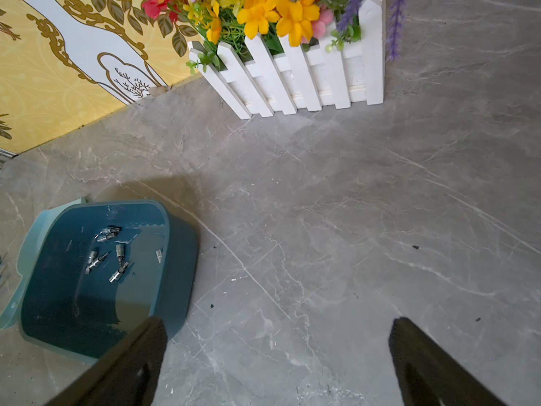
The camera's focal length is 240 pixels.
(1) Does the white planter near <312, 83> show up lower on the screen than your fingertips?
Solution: No.
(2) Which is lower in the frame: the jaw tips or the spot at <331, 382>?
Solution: The spot at <331, 382>.
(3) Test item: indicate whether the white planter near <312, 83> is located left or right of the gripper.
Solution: Right.
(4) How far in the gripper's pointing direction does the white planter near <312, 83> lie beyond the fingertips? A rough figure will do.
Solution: 0.24 m.
